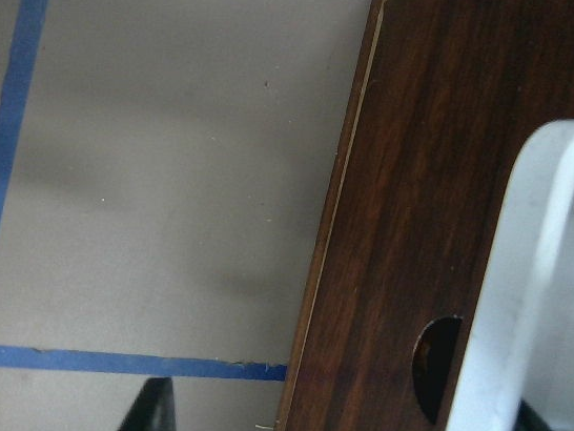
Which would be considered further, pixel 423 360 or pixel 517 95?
pixel 423 360

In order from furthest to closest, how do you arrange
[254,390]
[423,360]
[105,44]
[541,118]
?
[254,390]
[105,44]
[423,360]
[541,118]

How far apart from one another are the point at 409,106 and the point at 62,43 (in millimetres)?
155

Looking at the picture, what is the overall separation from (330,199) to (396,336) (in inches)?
3.61

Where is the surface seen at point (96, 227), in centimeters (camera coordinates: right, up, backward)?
(-8.9, -0.6, -22.6)

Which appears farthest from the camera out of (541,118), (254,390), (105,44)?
(254,390)

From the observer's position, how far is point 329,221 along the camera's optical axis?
0.266 m

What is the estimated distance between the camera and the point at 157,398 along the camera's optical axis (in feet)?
0.429

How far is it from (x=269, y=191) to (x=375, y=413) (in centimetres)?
11.9

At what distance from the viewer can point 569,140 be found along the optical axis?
10.9 centimetres

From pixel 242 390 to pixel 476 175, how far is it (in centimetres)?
17.3

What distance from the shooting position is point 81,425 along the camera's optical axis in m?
0.238

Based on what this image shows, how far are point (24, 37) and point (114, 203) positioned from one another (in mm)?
79

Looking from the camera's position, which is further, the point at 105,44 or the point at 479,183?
the point at 105,44

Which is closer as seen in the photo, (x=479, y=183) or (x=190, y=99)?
(x=479, y=183)

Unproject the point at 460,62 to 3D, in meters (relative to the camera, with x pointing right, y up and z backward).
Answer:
(0.070, 0.062, -0.194)

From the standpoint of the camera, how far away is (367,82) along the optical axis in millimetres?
256

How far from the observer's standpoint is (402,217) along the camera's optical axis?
0.694 feet

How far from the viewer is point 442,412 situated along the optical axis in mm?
166

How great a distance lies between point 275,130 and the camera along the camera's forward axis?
0.254 m

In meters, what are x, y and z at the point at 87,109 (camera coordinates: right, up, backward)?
(-0.089, 0.047, -0.216)

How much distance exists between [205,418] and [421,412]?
0.424 ft

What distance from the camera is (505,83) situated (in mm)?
172
